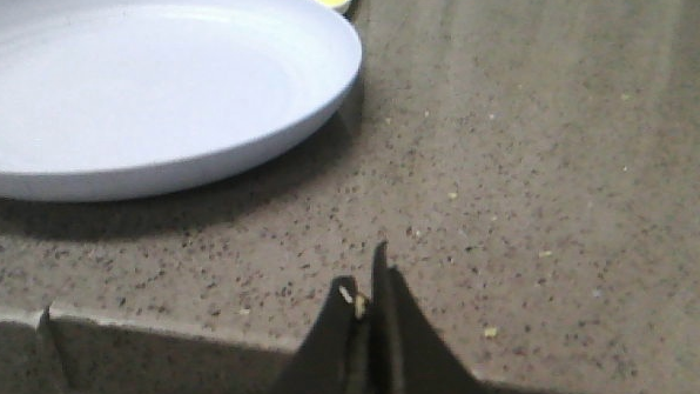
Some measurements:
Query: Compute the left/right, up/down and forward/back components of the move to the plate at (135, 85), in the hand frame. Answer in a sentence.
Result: Move the gripper 0.122 m left, 0.000 m up and 0.202 m forward.
